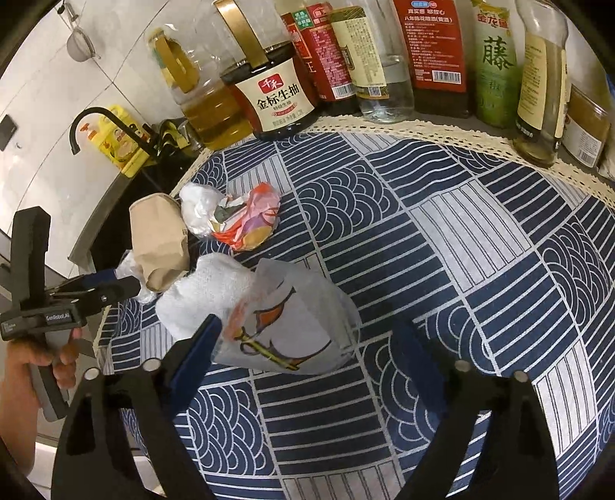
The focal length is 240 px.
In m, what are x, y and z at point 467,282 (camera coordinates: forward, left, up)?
(0.119, -0.100, -0.017)

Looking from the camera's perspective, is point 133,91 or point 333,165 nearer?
point 333,165

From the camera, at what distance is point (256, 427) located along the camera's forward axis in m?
0.123

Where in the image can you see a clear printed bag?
[296,327]

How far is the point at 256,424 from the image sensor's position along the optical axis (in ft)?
0.407

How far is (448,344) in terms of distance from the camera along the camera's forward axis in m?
0.108

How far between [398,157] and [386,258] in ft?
0.332

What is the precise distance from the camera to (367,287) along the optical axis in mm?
145

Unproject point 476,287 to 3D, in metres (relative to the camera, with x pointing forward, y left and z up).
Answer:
(0.115, -0.104, -0.019)

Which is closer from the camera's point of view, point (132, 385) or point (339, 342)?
point (132, 385)

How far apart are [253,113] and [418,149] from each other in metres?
0.190

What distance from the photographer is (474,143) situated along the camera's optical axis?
16.1 centimetres

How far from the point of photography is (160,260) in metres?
0.181

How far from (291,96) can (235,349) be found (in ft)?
0.846

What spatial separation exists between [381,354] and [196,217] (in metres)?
0.177

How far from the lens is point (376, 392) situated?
0.112 metres

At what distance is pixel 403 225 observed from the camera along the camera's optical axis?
0.155m

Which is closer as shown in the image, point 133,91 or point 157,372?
point 157,372
